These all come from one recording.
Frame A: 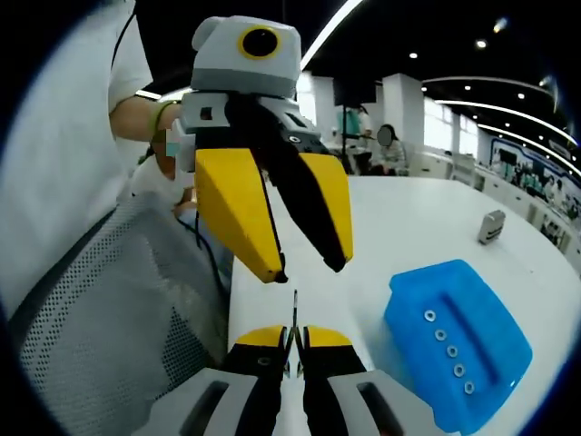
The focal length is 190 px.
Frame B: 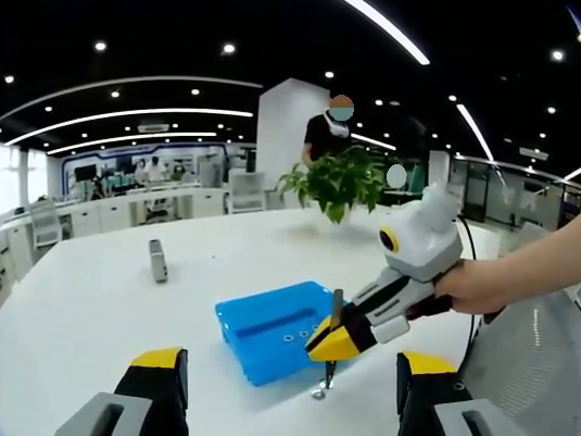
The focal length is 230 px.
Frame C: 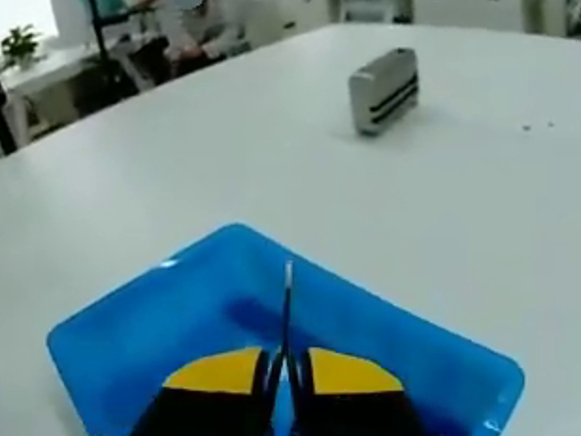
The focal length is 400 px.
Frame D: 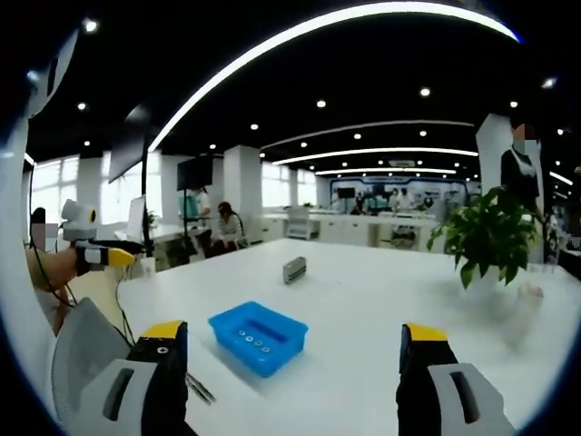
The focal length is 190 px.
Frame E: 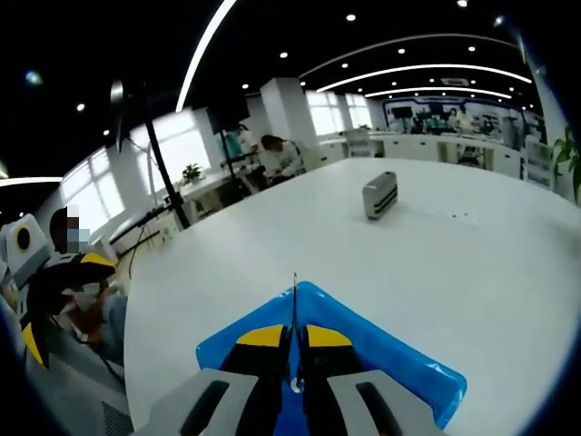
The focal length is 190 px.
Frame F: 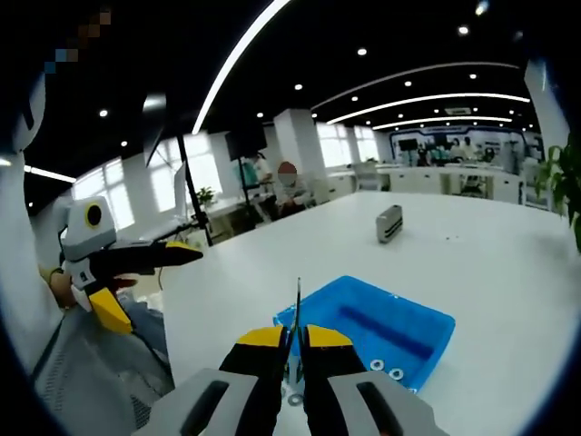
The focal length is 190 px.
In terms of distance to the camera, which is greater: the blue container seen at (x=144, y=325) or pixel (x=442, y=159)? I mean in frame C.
Pixel (x=442, y=159).
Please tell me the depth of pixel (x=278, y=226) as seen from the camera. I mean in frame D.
Roughly 358.7 cm.
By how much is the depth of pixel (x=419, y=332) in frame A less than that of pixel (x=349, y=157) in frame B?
66.3 cm.
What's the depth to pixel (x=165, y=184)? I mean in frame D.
Roughly 367.1 cm.
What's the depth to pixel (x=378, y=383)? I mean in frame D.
Roughly 21.3 cm.
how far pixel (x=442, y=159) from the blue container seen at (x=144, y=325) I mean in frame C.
Roughly 28.2 cm.
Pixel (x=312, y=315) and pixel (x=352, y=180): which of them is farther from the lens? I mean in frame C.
Pixel (x=352, y=180).
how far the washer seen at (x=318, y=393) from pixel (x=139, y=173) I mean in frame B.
Roughly 561.6 cm.
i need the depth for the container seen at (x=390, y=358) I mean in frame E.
Roughly 10.0 cm.
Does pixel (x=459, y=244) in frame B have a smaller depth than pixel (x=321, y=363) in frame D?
Yes.
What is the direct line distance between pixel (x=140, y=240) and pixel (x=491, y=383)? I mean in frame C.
Roughly 27.1 cm.
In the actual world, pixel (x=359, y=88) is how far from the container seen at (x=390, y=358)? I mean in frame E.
Roughly 671.6 cm.
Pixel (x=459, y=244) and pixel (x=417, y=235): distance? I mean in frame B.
Roughly 4.9 cm.
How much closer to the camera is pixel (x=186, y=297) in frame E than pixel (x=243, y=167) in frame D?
380.5 cm.
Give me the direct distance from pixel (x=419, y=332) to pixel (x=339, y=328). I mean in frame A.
Roughly 8.2 cm.
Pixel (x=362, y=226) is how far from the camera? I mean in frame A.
Roughly 35.5 cm.
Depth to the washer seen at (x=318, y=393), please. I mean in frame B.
Roughly 19.4 cm.
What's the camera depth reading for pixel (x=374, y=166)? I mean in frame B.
Roughly 77.0 cm.
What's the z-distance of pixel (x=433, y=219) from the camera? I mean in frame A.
Roughly 37.1 cm.
